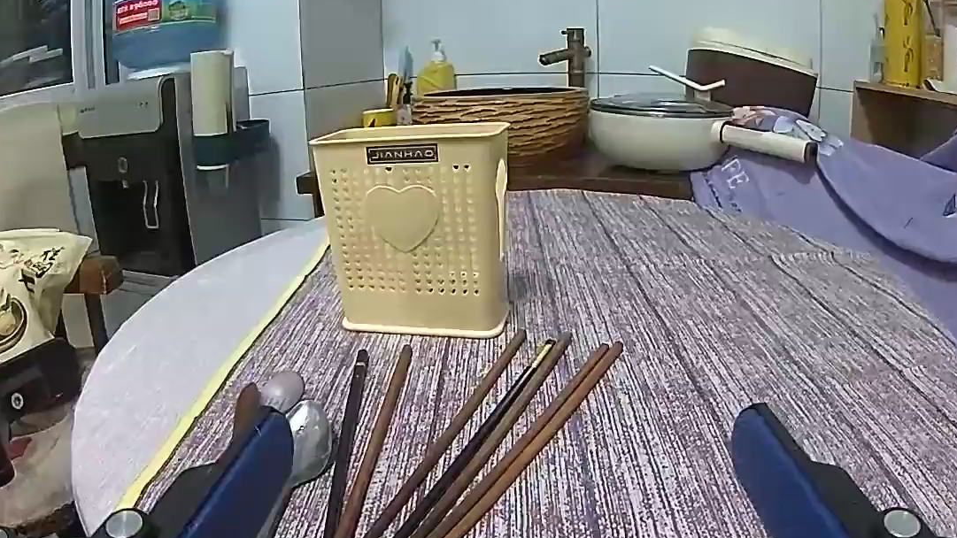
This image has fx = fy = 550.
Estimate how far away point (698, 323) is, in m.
0.420
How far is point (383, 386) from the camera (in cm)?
35.3
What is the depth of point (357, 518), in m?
0.235
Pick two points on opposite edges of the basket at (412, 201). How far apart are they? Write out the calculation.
True size ≈ 13.5 cm
Edge pixels: (328, 229), (504, 229)
Apparent size = 504 − 328 = 176 px
